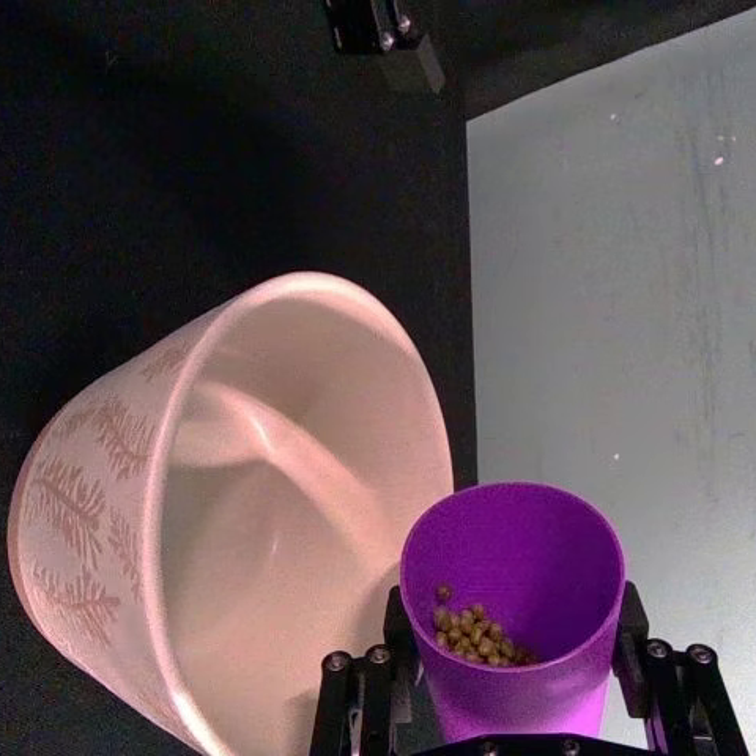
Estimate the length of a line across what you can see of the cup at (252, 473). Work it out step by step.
Actual size ≈ 12.2 cm
Endpoints: (108, 688), (372, 297)
Size in pixels = √((372 − 108)² + (688 − 297)²) = 472 px
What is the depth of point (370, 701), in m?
0.127
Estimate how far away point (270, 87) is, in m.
0.283
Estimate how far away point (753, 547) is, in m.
0.629
